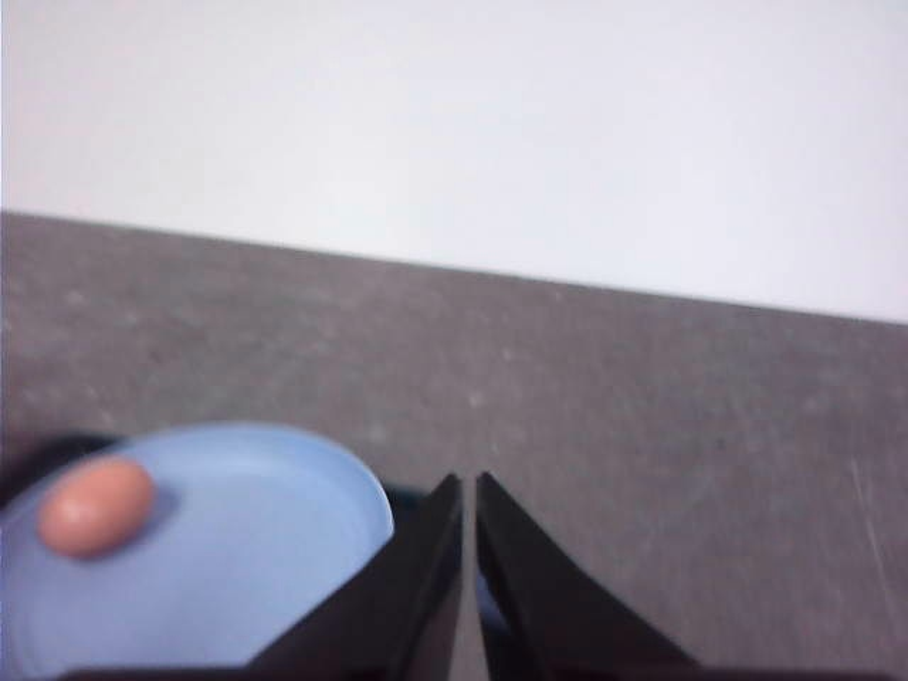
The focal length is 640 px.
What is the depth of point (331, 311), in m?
0.64
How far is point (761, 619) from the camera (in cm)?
34.6
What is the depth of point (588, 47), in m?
0.64
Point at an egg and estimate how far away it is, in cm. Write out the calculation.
Position in the image: (100, 504)
Edge pixels: (76, 466), (113, 546)
Size in the image = sqrt((113 - 76)**2 + (546 - 466)**2) = 88 px
Actual size ~ 4.8 cm
Depth = focal length * actual size / size in the image = 640 * 4.8 / 88 = 34.9 cm
